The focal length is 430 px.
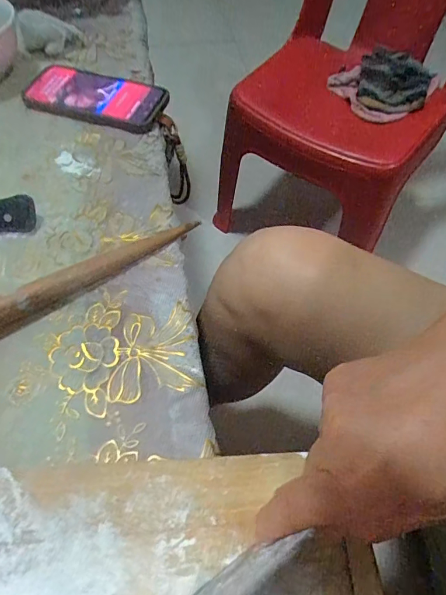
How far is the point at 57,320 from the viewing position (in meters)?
0.36

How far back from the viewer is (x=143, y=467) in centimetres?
27.8

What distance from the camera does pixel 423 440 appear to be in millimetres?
176

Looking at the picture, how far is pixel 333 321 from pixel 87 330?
0.681 feet

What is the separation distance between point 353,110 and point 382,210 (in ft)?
0.69

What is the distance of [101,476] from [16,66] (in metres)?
0.54

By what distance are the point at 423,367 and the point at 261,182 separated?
0.71m

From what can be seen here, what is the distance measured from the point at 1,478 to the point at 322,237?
11.92 inches

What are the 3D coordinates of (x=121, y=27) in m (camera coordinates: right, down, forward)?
(-0.148, -0.391, 0.621)

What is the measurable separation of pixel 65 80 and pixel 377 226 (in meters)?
0.71

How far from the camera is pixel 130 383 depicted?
0.33 m

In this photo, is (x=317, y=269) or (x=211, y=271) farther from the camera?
(x=211, y=271)

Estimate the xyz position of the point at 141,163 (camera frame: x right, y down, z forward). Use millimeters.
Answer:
(-88, -145, 465)

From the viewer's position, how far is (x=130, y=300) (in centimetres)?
37.3

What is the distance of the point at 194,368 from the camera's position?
341 mm

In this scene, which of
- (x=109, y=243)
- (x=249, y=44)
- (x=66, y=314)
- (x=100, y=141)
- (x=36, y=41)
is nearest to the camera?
(x=66, y=314)

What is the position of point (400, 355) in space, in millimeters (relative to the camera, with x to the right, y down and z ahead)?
(89, 29, 215)

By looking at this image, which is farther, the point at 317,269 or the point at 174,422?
the point at 317,269

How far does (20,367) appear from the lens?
1.100 ft

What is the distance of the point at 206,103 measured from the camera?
80.4 centimetres

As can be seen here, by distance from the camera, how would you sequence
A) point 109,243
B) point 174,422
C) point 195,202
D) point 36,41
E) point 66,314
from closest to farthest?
point 174,422 → point 66,314 → point 109,243 → point 36,41 → point 195,202

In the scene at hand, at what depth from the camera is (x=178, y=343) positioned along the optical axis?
0.35m

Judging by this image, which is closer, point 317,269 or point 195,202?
point 317,269
